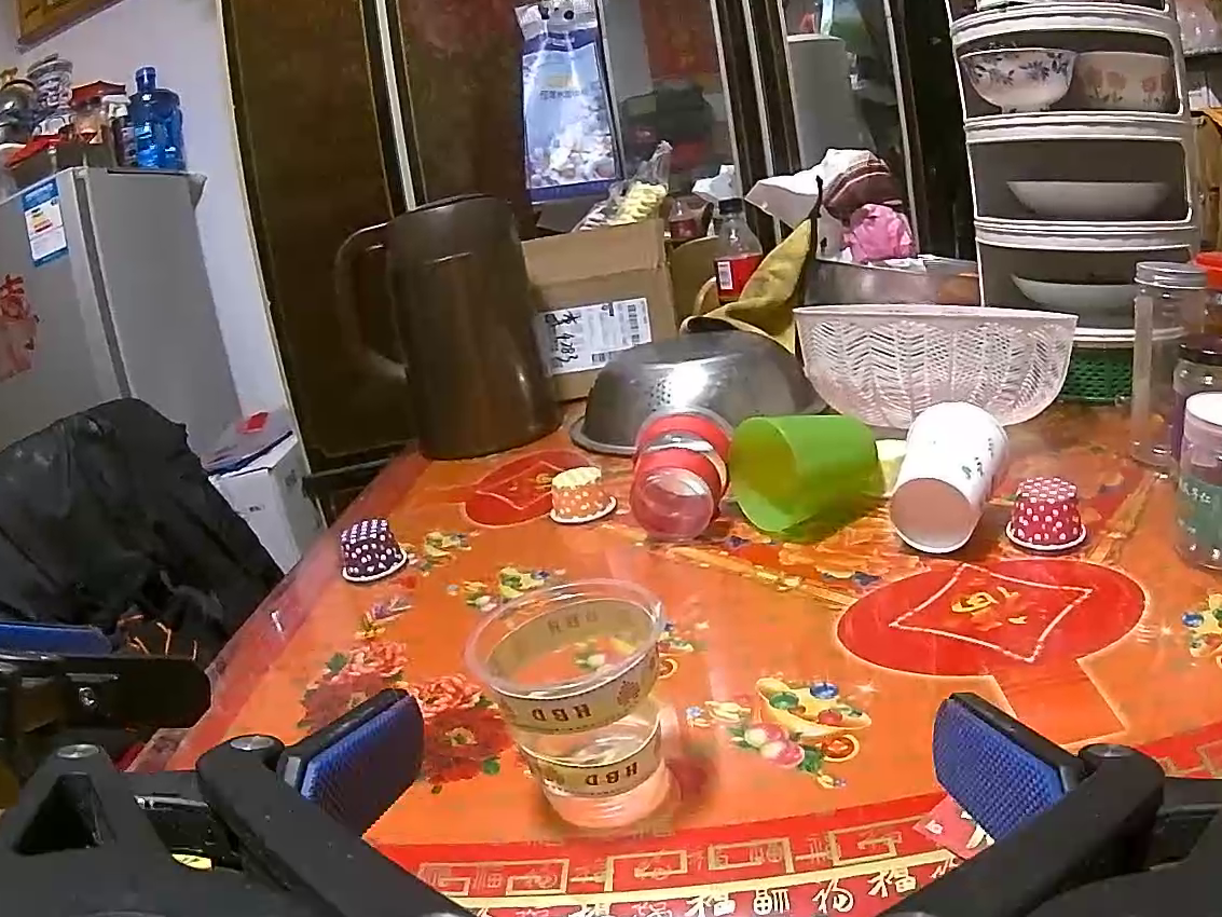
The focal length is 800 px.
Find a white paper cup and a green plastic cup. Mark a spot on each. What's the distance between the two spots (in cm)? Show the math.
White paper cup: pixel (957, 446), depth ≈ 45.0 cm
Green plastic cup: pixel (800, 470), depth ≈ 47.9 cm
Gap across the image ≈ 9.1 cm
Depth gap = 47.9 − 45.0 = 2.9 cm
Straight-line distance = √(gap across the image² + depth gap²) = √(9.1² + 2.9²) = 9.6 cm
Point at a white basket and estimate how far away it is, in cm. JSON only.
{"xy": [879, 363], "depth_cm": 57.5}
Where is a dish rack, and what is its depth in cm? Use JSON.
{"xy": [1088, 159], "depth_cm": 60.7}
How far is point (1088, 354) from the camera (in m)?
0.66
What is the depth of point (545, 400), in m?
0.82
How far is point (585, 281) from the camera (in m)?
0.88
